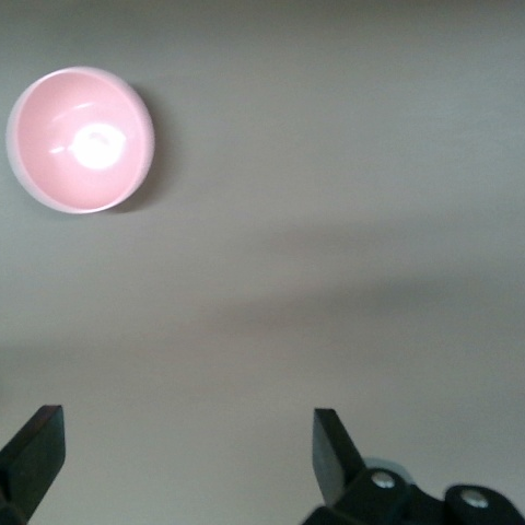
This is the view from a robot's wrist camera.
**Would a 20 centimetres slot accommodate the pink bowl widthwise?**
yep

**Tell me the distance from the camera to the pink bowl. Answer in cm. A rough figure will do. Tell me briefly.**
That's 45 centimetres.

